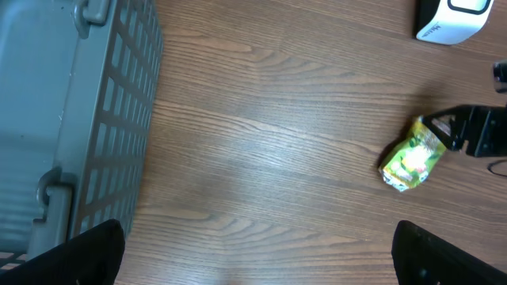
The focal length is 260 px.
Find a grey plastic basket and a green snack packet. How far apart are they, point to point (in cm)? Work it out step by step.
Grey plastic basket: at (81, 50), depth: about 17.2 cm
Green snack packet: at (407, 165), depth: about 41.3 cm
Gap in the image plane: about 37.7 cm
Depth gap = 41.3 - 17.2 = 24.1 cm
Straight-line distance = sqrt(gap in the image plane^2 + depth gap^2) = sqrt(37.7^2 + 24.1^2) = 44.7 cm
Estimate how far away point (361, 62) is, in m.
0.454
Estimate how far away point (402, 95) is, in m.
0.459
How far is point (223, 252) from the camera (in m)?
0.408
